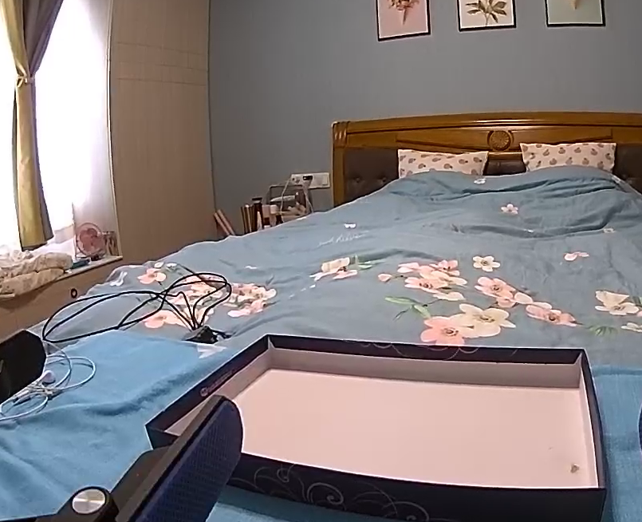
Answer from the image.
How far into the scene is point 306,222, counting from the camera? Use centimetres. 181.8 cm.
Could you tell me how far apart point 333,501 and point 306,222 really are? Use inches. approx 62.2 in
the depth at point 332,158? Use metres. 2.654 m from the camera.
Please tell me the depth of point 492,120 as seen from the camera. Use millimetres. Roughly 2199 mm from the viewpoint.
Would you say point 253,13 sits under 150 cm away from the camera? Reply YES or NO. NO
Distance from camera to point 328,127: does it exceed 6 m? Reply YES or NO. NO
